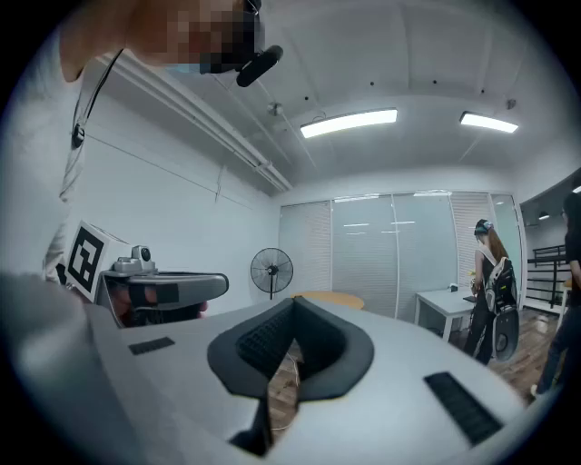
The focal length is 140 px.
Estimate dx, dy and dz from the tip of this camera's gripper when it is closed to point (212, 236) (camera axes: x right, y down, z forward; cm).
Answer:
(-112.0, 1.7, 166.9)

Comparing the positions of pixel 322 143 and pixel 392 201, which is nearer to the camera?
pixel 392 201

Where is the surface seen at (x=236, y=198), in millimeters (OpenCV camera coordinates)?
(-954, -560, 2189)

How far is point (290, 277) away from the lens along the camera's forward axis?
2478mm

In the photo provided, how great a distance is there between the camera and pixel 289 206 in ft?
9.43

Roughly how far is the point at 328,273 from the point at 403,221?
156.0 cm

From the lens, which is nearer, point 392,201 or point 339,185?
point 392,201

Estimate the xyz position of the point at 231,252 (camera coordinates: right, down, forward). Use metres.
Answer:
(-0.962, 0.321, 2.048)

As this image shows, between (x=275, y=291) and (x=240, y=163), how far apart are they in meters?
2.44

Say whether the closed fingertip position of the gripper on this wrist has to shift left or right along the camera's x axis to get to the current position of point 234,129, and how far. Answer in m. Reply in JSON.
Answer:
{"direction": "left", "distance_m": 0.731}

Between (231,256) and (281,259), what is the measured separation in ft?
2.99

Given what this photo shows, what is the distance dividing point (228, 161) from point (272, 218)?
4.772ft

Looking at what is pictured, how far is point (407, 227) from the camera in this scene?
6.127ft

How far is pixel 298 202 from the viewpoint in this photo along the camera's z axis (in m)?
2.79

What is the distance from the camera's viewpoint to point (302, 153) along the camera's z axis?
2.83 m

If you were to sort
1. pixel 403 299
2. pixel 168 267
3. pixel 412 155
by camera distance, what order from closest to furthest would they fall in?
1. pixel 168 267
2. pixel 403 299
3. pixel 412 155

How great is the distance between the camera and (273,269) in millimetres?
2392

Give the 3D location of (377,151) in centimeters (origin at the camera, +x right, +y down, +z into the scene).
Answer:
(165.7, -158.7, 224.2)

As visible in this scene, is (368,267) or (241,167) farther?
(241,167)

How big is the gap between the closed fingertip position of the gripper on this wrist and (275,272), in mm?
2410

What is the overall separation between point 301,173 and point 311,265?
6.431 ft

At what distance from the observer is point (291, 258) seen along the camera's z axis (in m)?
2.66

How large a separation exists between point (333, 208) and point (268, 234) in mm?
1451

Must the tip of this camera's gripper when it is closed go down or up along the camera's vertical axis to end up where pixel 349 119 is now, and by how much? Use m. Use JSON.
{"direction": "up", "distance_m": 1.373}

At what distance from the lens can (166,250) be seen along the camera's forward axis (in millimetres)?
1216

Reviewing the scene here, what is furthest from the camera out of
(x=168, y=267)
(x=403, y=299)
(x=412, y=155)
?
(x=412, y=155)

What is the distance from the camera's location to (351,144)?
2478mm
